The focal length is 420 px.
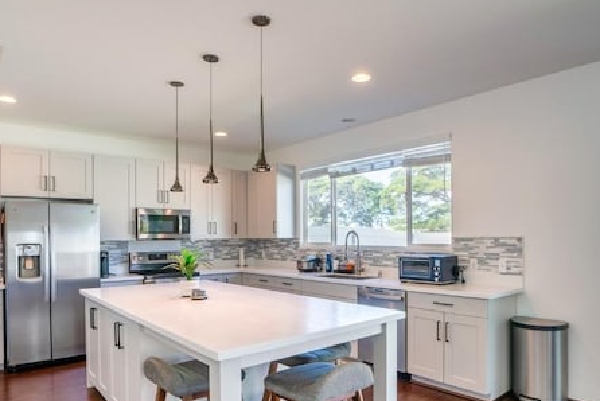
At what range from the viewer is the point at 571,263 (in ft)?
10.6

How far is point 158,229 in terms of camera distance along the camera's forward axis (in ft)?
17.4

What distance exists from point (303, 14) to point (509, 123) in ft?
7.21

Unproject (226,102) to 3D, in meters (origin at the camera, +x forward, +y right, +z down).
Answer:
(4.04, -0.69, -0.91)

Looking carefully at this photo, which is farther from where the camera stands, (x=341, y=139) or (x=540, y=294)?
(x=341, y=139)

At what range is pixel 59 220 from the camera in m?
4.37

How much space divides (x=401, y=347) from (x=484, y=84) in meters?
2.40

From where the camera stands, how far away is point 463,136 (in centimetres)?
398

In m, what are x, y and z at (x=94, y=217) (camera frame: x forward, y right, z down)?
(4.57, -2.22, 0.19)

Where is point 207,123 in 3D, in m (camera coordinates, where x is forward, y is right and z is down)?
(4.78, -1.03, -0.85)

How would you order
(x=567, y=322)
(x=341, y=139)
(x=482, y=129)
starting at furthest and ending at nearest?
(x=341, y=139)
(x=482, y=129)
(x=567, y=322)

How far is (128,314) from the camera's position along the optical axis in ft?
8.05

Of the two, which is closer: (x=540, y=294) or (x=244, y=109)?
(x=540, y=294)

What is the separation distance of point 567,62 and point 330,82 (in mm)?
1761

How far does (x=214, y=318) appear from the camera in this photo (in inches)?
90.0

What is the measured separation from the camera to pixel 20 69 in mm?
3201

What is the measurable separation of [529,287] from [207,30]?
313 centimetres

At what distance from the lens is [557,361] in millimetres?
3087

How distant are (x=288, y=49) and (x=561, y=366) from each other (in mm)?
3068

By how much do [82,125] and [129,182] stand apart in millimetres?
798

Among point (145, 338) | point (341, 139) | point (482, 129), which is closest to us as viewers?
point (145, 338)

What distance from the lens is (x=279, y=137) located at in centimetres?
557
